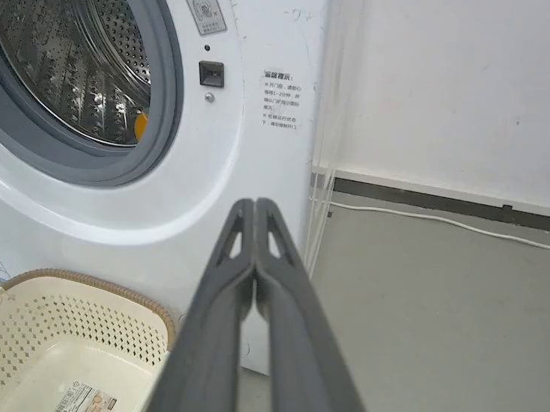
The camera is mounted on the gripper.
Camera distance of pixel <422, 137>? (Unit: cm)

83.6

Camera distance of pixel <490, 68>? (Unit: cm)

72.1

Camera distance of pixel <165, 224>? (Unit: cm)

45.0

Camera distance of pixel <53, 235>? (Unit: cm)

51.6

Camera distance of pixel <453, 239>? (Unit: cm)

86.2

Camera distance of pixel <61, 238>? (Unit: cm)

51.4

